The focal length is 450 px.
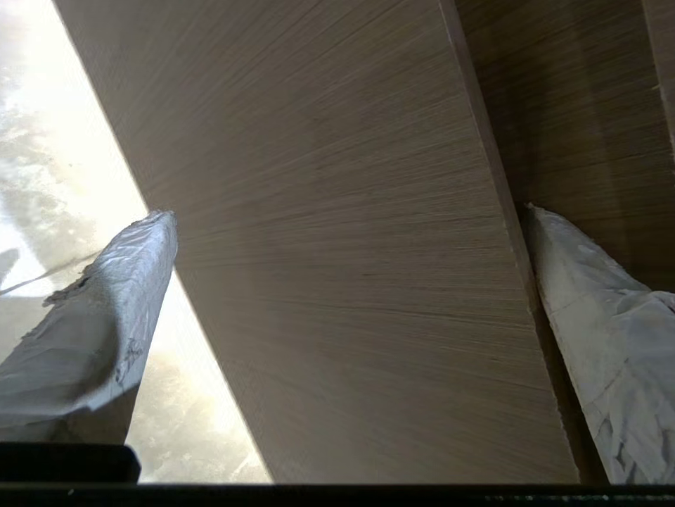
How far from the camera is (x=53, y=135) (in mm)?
447

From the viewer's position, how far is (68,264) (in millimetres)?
457

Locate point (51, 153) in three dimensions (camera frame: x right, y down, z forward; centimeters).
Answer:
(-29.5, -10.2, 44.7)

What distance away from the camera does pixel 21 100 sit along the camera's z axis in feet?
1.409

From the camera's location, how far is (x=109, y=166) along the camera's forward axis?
18.92 inches

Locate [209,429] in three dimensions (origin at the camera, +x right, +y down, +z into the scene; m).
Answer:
(-0.157, 0.215, 0.543)

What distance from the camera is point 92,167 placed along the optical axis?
470mm

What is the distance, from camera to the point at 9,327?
0.427 meters

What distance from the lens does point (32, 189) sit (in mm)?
437

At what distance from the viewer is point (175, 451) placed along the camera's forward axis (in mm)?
513

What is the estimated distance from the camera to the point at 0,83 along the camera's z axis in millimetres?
419
